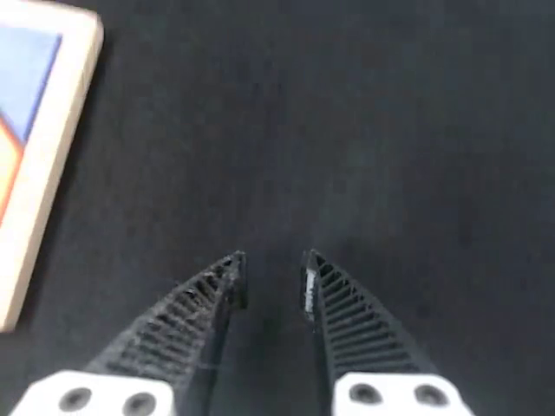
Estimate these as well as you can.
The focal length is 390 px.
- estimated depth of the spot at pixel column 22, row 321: 13.2cm
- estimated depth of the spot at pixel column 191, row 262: 14.2cm
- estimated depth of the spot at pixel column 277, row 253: 14.7cm
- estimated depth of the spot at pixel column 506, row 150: 16.8cm
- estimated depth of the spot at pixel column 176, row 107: 15.3cm
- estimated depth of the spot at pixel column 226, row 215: 14.7cm
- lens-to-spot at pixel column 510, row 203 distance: 16.3cm
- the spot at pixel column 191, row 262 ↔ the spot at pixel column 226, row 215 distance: 2.1cm
